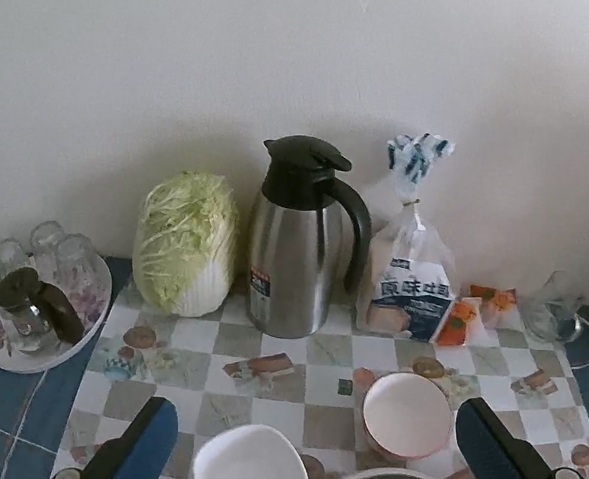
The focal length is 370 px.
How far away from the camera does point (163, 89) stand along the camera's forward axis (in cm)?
45.5

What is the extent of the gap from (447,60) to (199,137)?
0.349 meters

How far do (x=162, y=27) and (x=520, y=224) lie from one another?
0.615 metres

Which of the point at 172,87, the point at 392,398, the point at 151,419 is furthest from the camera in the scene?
the point at 172,87

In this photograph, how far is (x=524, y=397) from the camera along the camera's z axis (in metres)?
0.457

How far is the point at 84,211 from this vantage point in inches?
22.53

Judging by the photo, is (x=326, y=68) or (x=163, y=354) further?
(x=163, y=354)

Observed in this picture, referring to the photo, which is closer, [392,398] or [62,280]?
[392,398]

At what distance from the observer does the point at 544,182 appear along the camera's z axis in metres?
0.485

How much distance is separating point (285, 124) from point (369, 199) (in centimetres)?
16.6

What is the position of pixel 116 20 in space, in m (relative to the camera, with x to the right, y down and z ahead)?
(-0.241, -0.308, 0.395)

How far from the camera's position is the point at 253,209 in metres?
0.454

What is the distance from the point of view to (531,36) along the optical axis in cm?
36.6

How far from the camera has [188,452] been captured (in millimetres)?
374

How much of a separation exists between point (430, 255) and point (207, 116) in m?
0.355

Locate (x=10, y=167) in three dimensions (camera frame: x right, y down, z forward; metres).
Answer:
(-0.513, -0.156, 0.514)

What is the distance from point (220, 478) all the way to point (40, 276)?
0.435m

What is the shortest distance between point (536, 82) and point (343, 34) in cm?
27.4

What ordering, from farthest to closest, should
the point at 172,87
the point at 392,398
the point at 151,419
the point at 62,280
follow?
the point at 62,280
the point at 172,87
the point at 392,398
the point at 151,419

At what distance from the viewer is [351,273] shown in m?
0.423

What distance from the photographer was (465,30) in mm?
381

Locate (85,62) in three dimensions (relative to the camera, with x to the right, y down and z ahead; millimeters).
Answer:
(-299, -268, 426)
